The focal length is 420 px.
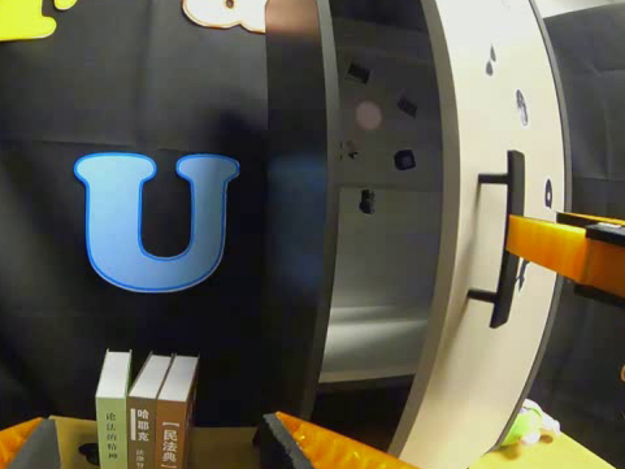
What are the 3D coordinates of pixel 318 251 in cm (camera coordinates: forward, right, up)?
(46.4, 0.8, -2.1)

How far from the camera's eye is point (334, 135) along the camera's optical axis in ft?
1.449

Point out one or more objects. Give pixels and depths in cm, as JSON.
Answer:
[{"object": "cabinet", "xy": [298, 185], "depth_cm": 55.6}, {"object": "pale shelf", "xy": [372, 328], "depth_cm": 67.5}]

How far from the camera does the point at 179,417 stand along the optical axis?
1.553 ft

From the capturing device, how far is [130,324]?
77.4 centimetres

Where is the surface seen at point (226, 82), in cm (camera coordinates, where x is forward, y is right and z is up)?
(81.5, -16.2, 36.6)

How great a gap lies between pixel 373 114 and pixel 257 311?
0.516m

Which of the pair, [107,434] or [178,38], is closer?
[107,434]

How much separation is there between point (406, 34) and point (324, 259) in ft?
2.077

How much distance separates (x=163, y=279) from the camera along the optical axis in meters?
0.798

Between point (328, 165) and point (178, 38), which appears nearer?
point (328, 165)

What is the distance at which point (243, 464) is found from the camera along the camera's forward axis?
670 mm

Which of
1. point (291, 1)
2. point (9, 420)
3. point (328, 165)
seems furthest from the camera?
point (9, 420)

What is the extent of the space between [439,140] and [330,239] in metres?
0.503

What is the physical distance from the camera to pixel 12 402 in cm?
65.2

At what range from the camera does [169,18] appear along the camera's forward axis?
0.754 m

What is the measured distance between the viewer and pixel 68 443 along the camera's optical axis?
606 millimetres

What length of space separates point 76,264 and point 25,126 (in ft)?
1.101
